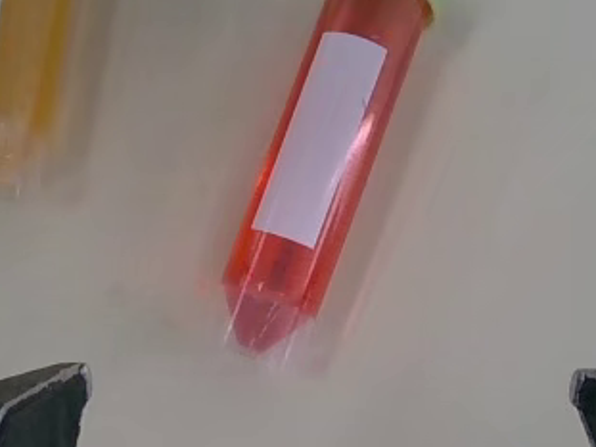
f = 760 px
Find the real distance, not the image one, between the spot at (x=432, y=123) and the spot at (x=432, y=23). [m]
From the spot at (x=432, y=123) to the spot at (x=432, y=23) it is 0.030 m.
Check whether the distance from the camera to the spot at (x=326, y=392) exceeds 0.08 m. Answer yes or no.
Yes
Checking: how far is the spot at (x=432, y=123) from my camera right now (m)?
From where the picture was taken, the spot at (x=432, y=123) is about 0.227 m away.
